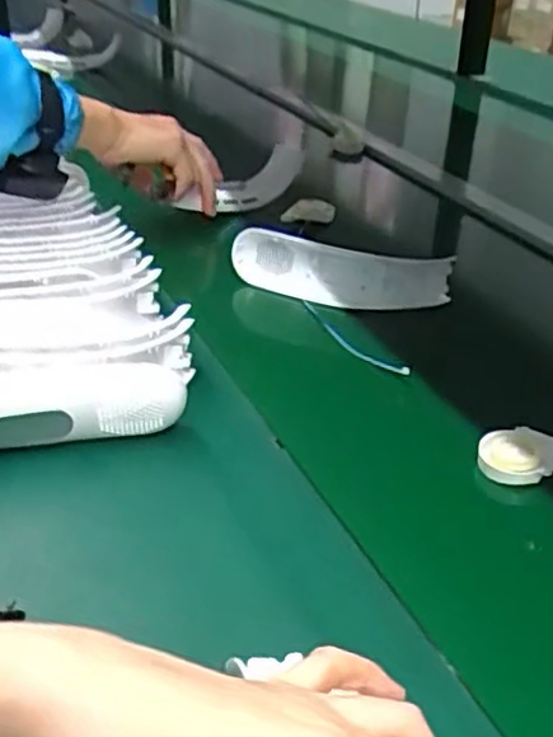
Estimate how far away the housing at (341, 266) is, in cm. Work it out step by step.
Endpoints: (230, 258), (449, 292)
True size ≈ 20.0 cm
Apparent size = √((449 − 230)² + (292 − 258)²) = 222 px
Focal length ≈ 770 px
Depth = focal length × true size / apparent size = 770 × 20.0 / 222 = 69.4 cm
